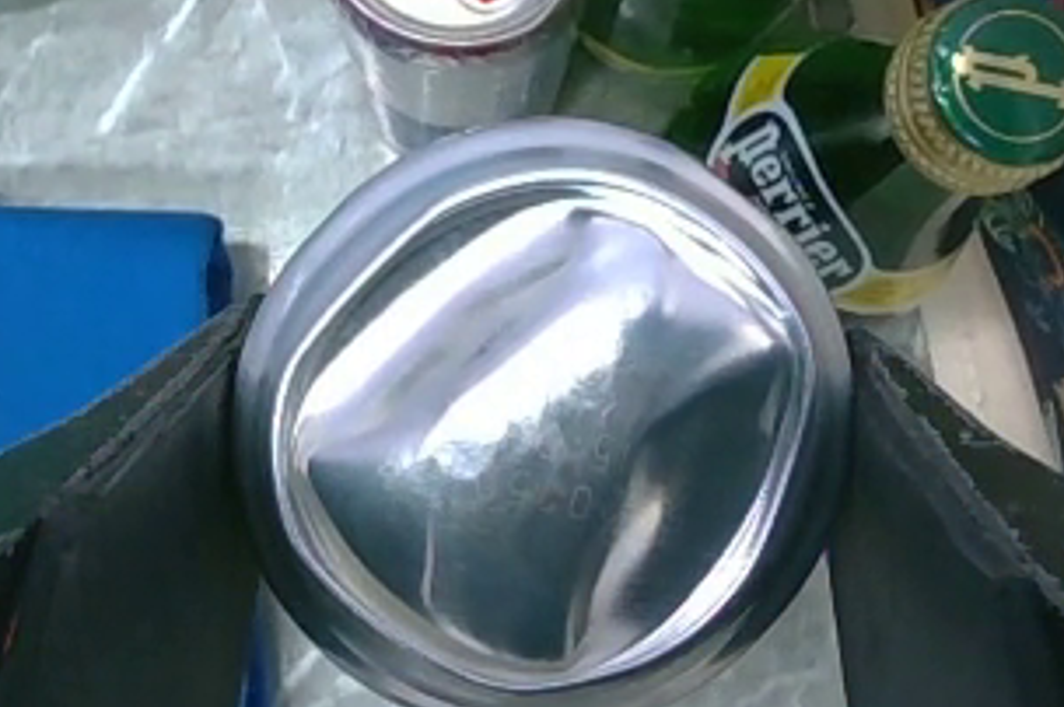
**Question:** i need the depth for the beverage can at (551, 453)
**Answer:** 11.8 cm

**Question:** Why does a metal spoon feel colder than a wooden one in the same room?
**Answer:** Metal conducts heat away from your hand faster than wood does.

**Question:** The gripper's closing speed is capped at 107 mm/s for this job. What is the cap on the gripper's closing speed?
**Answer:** 107 mm/s

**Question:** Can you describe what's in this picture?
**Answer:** A dented, shiny metal can end sits between two dark gripper fingers, with another can, a green Perrier bottle and a blue object around it on a pale, shiny surface.

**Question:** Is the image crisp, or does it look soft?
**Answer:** It looks rather soft, with fine details slightly blurred.

